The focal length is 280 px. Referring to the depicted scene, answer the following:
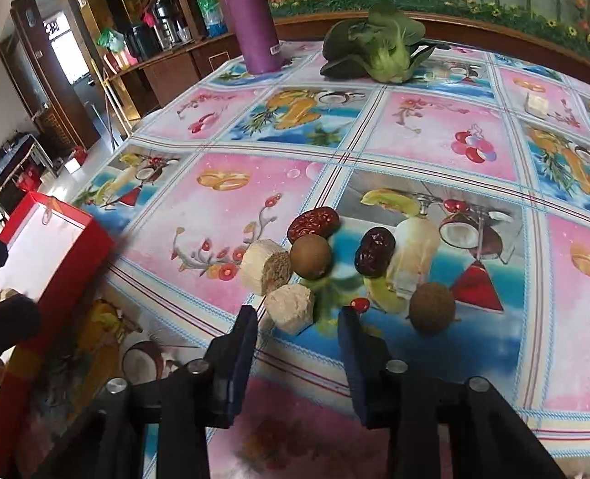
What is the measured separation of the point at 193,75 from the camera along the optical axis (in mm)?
1182

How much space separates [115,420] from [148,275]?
0.136 meters

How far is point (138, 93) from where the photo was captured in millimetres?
1601

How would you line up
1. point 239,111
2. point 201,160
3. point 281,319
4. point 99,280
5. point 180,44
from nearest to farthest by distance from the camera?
point 281,319 < point 99,280 < point 201,160 < point 239,111 < point 180,44

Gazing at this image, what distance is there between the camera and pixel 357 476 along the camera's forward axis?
81 millimetres

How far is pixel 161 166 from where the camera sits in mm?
262

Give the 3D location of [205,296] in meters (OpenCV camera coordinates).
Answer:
(-0.051, 0.032, 0.153)

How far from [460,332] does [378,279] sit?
0.050m

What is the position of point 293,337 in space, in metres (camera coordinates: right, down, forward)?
(-0.001, 0.047, 0.128)

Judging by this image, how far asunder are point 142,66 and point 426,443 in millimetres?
1787

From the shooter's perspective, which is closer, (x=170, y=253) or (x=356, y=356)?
(x=356, y=356)

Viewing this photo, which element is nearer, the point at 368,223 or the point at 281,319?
the point at 281,319

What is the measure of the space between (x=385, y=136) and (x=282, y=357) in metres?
0.185

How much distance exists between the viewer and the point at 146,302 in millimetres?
158

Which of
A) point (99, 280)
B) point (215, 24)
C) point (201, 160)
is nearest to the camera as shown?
point (99, 280)

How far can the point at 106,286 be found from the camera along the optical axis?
0.174 m

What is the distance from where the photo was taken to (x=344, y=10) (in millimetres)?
864

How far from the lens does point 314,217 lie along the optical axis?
0.504 ft

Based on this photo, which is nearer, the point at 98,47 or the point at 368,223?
the point at 368,223

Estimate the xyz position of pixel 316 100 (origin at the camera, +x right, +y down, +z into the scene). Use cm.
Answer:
(2.4, -15.2, 27.9)

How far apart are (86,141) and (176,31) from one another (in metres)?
2.324

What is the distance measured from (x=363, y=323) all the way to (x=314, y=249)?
4.3cm

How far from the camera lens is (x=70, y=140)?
2.521 m
